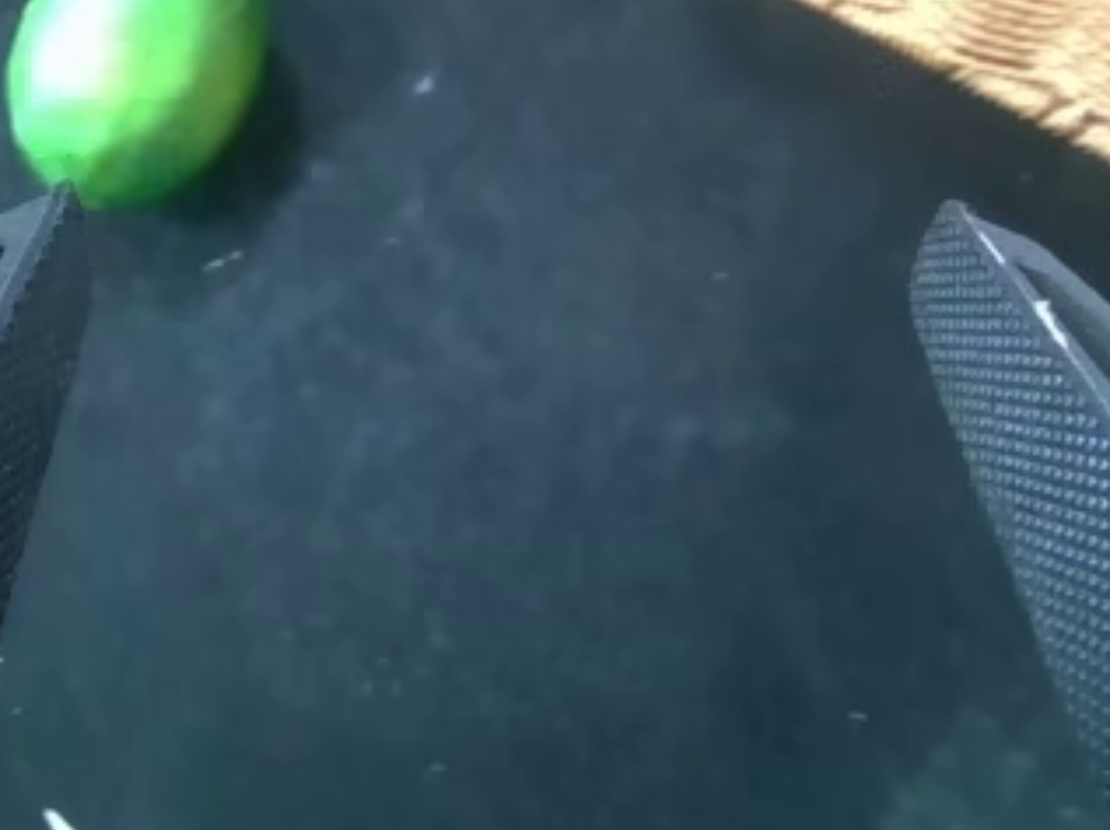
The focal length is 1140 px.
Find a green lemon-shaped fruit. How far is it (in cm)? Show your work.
Pixel: (138, 47)
Edge pixels: (12, 52), (264, 52)
Span in pixels = 264 − 12 = 252 px
True span ≈ 6.3 cm
Depth = focal length × true span / span in pixels = 1140 × 6.3 / 252 = 28.5 cm
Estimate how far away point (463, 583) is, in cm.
25.9
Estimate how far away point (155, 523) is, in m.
0.29
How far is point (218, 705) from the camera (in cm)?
26.6
